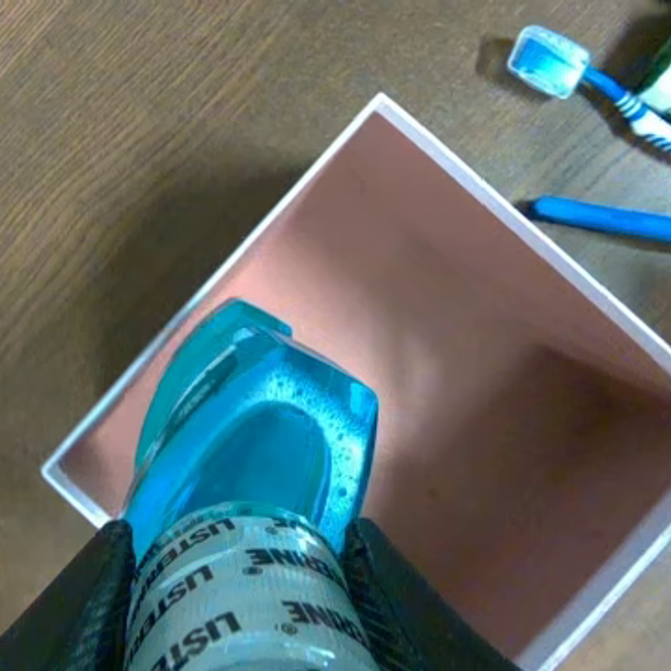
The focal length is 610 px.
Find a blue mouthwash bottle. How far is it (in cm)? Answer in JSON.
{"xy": [258, 435], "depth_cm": 10.2}
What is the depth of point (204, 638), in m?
0.063
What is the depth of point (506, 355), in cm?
31.3
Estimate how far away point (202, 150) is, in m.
0.317
